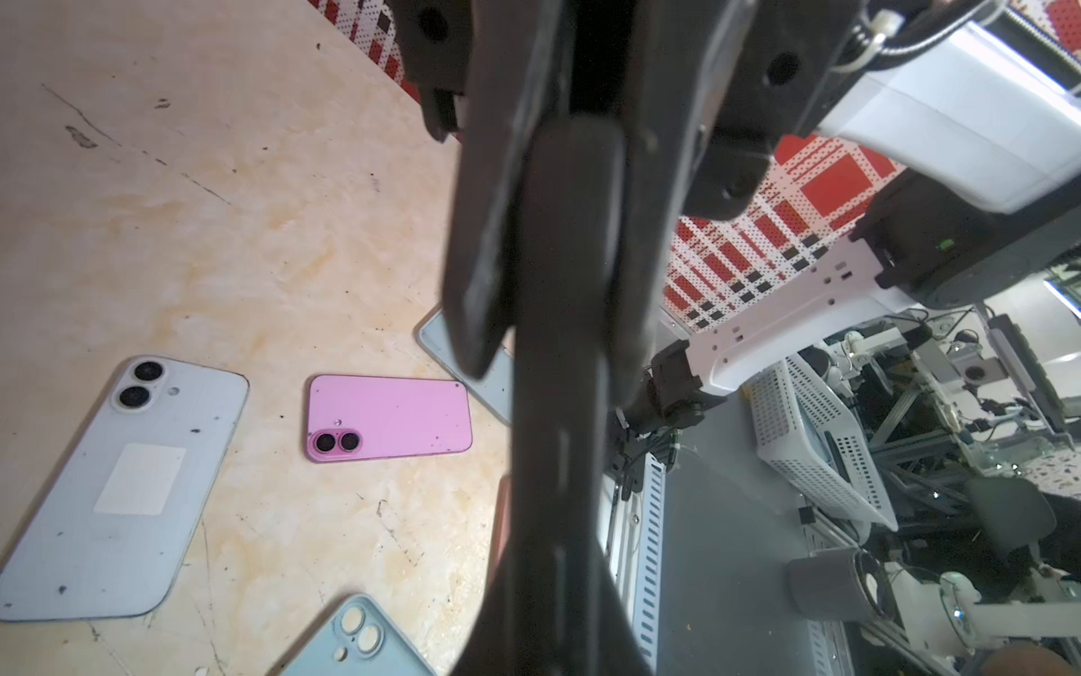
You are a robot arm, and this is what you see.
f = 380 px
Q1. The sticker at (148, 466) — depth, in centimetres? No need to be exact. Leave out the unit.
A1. 25

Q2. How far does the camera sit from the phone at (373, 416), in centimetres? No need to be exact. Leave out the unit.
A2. 35

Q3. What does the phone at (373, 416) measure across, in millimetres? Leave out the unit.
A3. 71

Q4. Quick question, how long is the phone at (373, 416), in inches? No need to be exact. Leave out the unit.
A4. 6

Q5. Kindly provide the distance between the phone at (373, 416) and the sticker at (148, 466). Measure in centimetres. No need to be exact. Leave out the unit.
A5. 14

